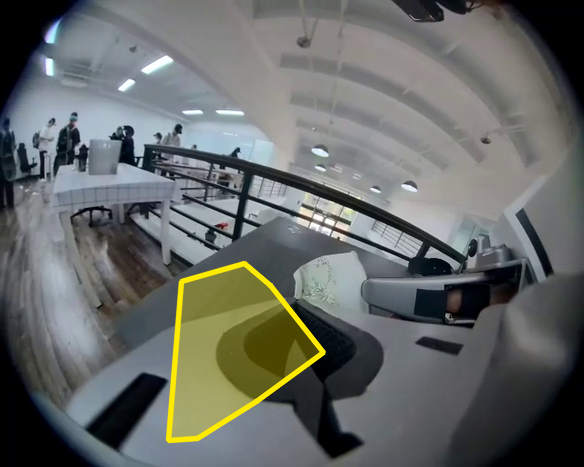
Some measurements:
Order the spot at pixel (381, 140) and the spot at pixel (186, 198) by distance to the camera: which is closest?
the spot at pixel (186, 198)
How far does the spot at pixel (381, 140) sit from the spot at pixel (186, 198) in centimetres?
approximately 538.1 centimeters
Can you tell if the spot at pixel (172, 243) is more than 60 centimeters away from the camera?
yes
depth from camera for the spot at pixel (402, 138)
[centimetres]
approximately 314.0 centimeters
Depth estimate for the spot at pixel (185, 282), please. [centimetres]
approximately 20.8 centimeters
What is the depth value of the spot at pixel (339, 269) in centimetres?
approximately 15.2 centimeters
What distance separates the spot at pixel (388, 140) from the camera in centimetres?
approximately 351.6 centimeters
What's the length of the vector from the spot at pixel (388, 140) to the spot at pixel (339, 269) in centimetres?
approximately 539.5 centimeters
